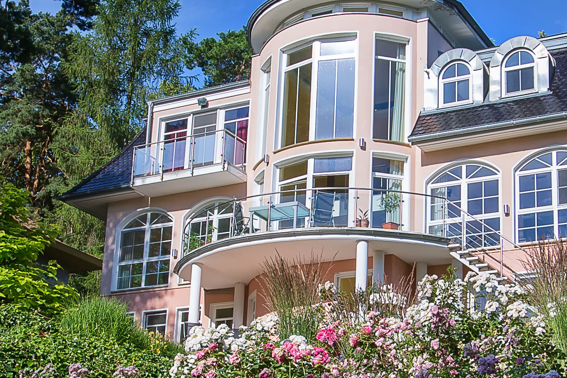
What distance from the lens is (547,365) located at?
6.23 meters

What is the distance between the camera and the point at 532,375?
5310 mm

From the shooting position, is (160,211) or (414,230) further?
(160,211)

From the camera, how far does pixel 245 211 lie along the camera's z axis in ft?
59.0

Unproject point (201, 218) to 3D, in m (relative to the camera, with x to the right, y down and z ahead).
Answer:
(-1.85, 0.67, 20.56)

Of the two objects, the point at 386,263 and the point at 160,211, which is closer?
the point at 386,263

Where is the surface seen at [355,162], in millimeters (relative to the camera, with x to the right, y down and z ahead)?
(1425, -534, 17761)

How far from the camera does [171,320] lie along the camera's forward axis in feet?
66.5

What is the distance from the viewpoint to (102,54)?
29.1 metres

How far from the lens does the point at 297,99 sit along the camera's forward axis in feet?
62.1

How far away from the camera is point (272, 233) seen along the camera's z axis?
634 inches

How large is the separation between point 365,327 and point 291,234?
371 inches

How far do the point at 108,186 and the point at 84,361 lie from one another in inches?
495

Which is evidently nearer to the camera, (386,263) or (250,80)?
(386,263)

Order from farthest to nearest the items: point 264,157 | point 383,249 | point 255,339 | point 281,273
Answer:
point 264,157, point 383,249, point 281,273, point 255,339

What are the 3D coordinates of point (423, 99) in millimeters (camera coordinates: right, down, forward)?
(2926, -1871, 18602)

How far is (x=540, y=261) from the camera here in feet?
36.8

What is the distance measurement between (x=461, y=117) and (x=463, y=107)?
399mm

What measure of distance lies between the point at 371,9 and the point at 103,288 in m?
9.03

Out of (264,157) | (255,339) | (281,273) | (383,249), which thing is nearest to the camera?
(255,339)

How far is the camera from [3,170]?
102ft

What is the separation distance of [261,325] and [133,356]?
283cm

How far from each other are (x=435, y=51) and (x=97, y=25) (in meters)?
14.3
